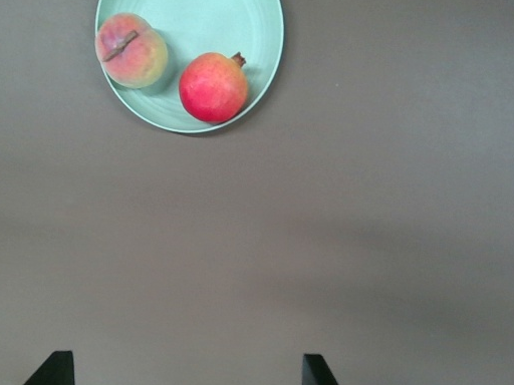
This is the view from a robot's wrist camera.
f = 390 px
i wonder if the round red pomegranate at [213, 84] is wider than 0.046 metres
Yes

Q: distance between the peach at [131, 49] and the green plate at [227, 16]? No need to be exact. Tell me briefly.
Looks like 0.13 metres.

